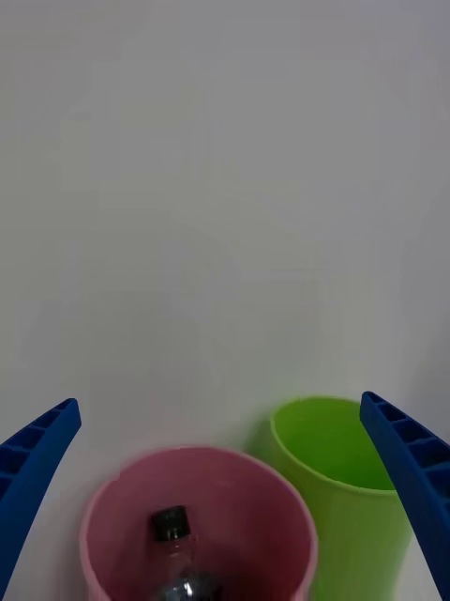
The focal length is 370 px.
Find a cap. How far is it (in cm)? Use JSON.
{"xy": [171, 522], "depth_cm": 33.1}
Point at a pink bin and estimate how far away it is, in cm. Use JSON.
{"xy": [244, 522], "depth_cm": 33.9}
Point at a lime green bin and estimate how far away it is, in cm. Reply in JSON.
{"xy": [363, 532], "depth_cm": 32.5}
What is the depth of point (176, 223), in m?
0.290
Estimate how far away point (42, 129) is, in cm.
21.1
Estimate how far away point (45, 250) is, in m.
0.231
